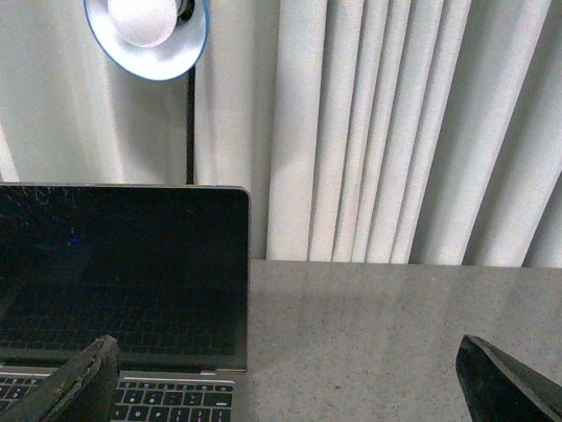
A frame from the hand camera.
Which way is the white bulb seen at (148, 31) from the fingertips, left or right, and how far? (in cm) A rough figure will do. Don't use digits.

left nine centimetres

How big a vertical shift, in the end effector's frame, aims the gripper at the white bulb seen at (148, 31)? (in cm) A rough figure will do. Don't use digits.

up six centimetres

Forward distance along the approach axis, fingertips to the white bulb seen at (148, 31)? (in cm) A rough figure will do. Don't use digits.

thirty-four centimetres

